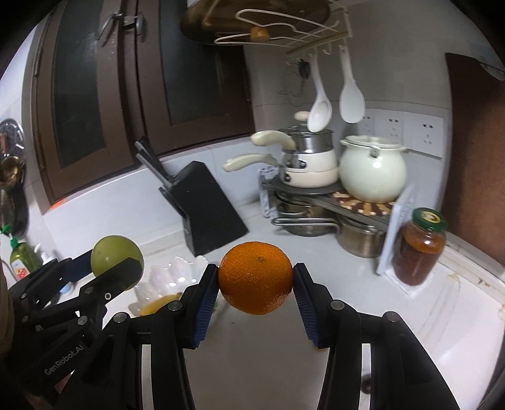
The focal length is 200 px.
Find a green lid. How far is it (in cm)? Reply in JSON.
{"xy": [419, 215], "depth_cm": 26.3}
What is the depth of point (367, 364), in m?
0.192
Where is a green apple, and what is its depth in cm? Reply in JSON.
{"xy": [111, 249], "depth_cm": 11.5}
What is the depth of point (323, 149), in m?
0.430
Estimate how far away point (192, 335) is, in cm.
6.3
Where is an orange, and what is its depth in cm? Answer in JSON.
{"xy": [255, 273], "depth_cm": 10.2}
